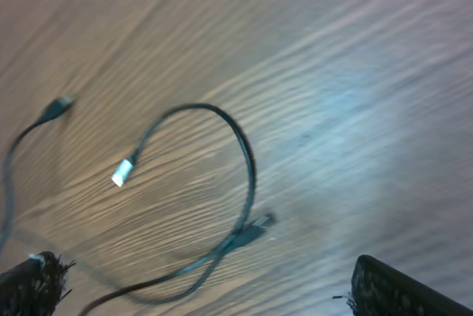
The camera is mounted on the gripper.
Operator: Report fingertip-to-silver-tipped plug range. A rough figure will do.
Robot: 24 centimetres.
